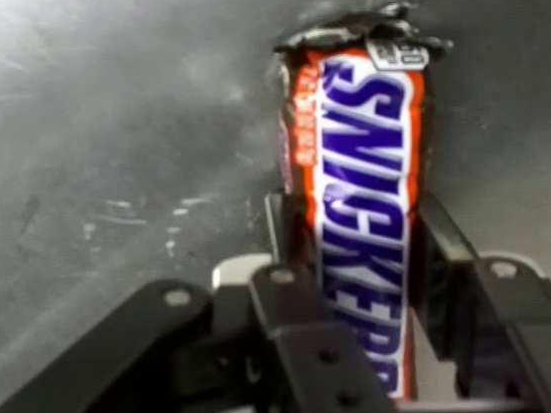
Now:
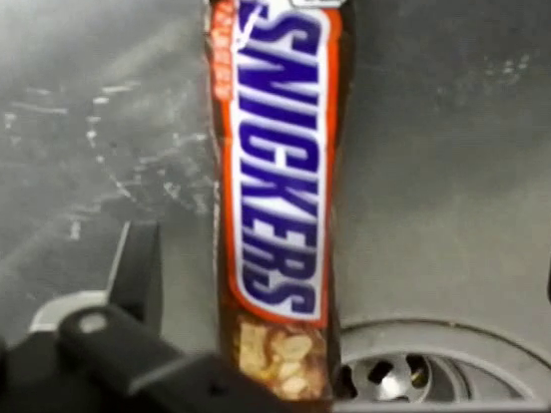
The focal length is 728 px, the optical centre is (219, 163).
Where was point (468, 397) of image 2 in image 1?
out of view
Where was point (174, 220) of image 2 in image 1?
hidden
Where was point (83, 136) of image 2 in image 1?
[162, 246]
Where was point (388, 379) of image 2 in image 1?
out of view
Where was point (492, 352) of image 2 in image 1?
out of view
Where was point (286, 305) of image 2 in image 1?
hidden
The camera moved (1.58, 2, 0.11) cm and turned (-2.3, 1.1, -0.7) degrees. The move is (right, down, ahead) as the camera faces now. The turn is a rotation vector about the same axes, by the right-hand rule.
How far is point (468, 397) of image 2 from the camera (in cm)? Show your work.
Same point in image 1: out of view, so can't triangulate
Estimated depth ≈ 20.7 cm
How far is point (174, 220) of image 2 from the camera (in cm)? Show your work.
Same point in image 1: hidden, so can't triangulate
Estimated depth ≈ 18.8 cm
